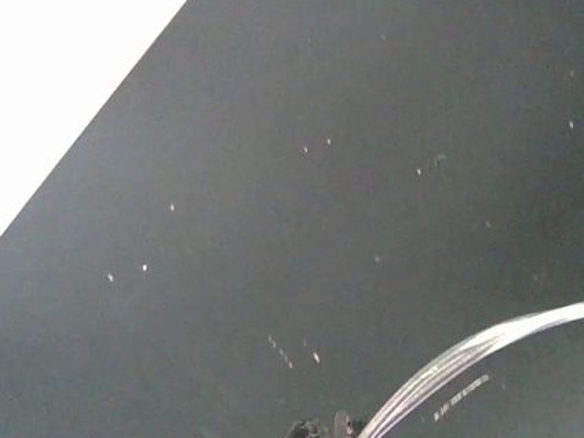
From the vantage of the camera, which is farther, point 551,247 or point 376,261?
point 376,261

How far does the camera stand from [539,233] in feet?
1.061

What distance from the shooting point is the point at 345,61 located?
1.501 ft

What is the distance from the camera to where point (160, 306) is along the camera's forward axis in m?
0.459

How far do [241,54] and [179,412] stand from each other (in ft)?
1.067

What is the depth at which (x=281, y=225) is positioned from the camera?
0.426 metres

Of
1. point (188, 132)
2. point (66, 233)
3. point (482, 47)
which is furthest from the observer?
point (66, 233)

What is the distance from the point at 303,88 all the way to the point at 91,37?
246mm

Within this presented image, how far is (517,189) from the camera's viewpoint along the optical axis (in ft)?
1.120

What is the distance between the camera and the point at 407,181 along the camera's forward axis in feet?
1.263

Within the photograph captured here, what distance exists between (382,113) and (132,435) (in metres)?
0.319

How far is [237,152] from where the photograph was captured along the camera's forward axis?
18.92 inches

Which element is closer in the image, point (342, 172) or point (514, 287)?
point (514, 287)

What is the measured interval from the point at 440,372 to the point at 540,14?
262 mm

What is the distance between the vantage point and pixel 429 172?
37.8 cm

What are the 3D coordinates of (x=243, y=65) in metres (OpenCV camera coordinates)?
(-0.044, -0.142, 0.519)

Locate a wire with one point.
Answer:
(510, 338)

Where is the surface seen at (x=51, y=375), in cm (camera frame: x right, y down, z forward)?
(-21.9, 14.3, 49.8)
